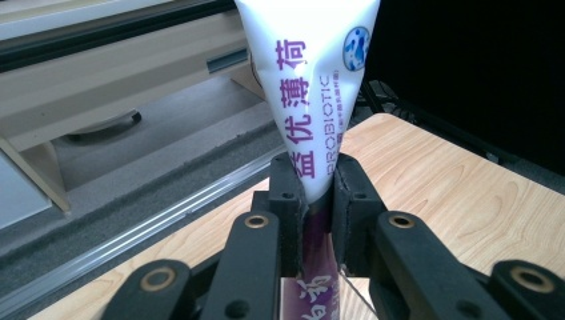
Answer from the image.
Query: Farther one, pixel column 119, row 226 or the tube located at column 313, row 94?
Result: Pixel column 119, row 226 lies farther out.
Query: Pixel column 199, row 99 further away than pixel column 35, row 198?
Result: yes
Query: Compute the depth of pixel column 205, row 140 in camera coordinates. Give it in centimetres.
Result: 151.6 cm.
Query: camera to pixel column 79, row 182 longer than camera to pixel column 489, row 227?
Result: yes
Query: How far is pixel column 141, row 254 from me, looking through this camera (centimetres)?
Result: 36.1 cm.
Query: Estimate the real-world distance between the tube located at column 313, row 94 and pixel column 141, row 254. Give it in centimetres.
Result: Close to 36.3 cm.
